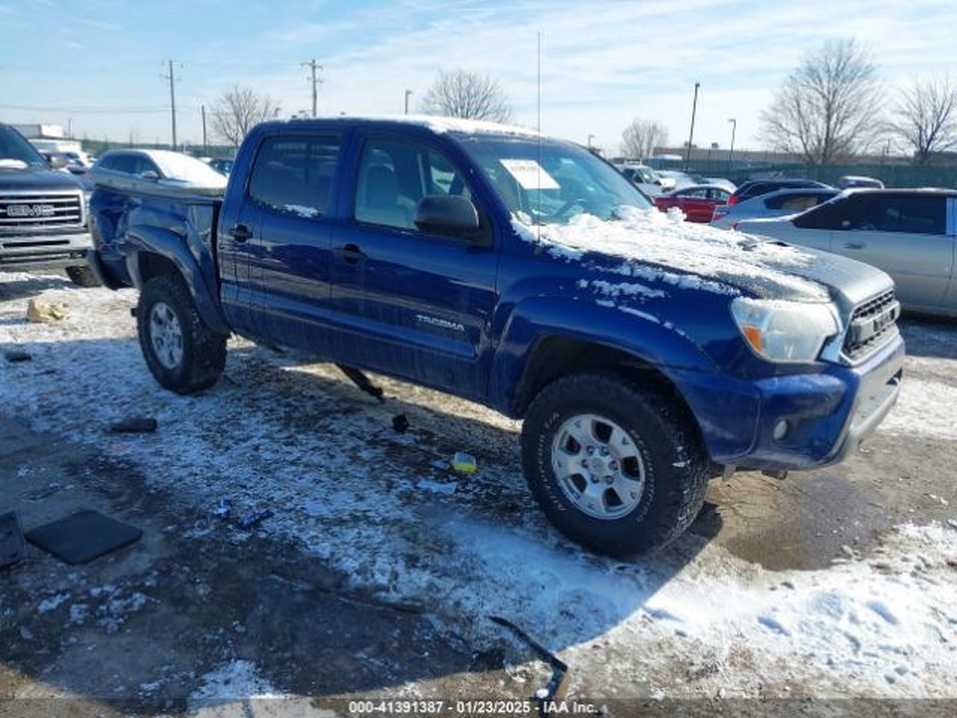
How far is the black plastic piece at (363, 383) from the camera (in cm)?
531.2
